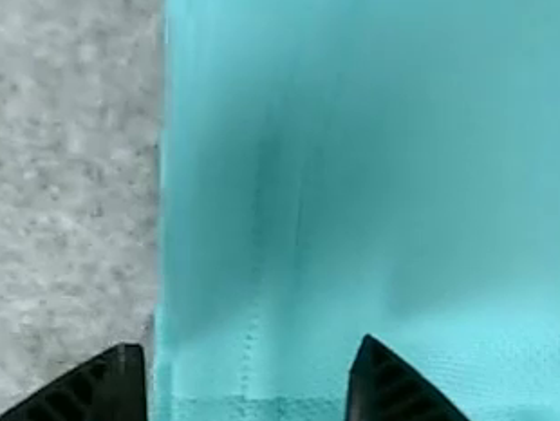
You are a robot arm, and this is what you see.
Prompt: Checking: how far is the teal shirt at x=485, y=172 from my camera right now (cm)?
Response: about 13.0 centimetres

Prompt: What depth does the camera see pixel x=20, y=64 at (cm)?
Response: about 11.3 centimetres

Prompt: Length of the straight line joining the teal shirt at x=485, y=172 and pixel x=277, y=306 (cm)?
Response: about 3.8 centimetres

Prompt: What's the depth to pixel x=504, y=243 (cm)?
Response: about 13.7 centimetres

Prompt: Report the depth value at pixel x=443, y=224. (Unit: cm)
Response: about 13.3 centimetres

